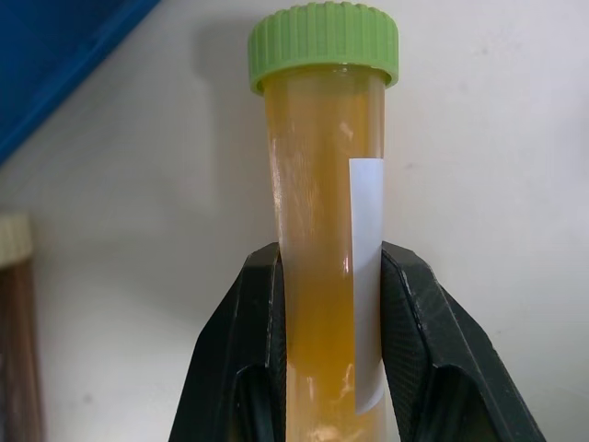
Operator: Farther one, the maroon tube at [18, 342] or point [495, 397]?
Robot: The maroon tube at [18, 342].
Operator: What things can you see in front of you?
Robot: Two capped tubes, a blue object, a pale surface
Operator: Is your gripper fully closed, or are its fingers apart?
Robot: Its fingers are apart, with a tube between them.
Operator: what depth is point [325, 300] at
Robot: 8.0 cm.
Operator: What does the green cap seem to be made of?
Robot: Plastic
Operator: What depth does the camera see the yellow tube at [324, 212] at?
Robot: 7.7 cm.
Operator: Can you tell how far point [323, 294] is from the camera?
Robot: 7.9 cm.
